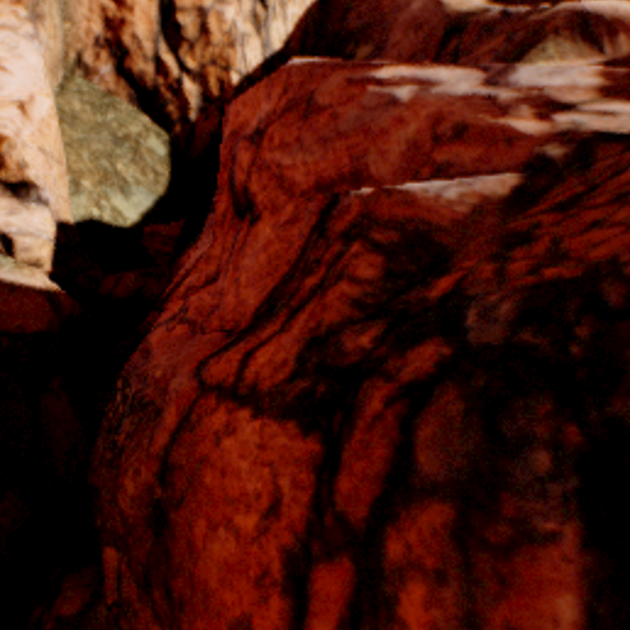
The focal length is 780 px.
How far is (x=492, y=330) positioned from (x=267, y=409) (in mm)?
2639

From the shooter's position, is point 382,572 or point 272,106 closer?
point 382,572

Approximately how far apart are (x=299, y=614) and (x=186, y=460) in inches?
105

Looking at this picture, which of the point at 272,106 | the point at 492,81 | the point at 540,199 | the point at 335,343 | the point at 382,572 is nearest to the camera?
the point at 382,572

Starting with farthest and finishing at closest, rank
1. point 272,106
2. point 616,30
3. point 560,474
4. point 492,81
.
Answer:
point 616,30, point 272,106, point 492,81, point 560,474

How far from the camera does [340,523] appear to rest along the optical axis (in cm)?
668

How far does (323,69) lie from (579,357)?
6.25 m

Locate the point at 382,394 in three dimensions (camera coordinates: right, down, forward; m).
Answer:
(0.47, 0.63, 6.34)

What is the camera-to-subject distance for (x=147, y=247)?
67.6ft

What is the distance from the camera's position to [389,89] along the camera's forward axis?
9892mm

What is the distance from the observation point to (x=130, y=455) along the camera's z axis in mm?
10311

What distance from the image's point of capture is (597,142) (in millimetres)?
8287

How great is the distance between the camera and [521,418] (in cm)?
555

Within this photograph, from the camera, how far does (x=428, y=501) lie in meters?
5.44

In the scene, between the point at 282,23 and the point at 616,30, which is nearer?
the point at 616,30

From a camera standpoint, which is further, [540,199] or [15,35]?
[15,35]

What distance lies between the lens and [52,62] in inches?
906

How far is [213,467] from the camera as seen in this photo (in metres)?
8.50

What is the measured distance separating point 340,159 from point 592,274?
4.61 meters

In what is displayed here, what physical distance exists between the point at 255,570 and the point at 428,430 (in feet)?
9.18

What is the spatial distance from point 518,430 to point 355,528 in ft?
5.34

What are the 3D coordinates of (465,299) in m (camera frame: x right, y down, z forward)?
(1.13, -0.10, 6.79)

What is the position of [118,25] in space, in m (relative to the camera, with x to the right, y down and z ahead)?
(-6.29, -9.13, 24.54)
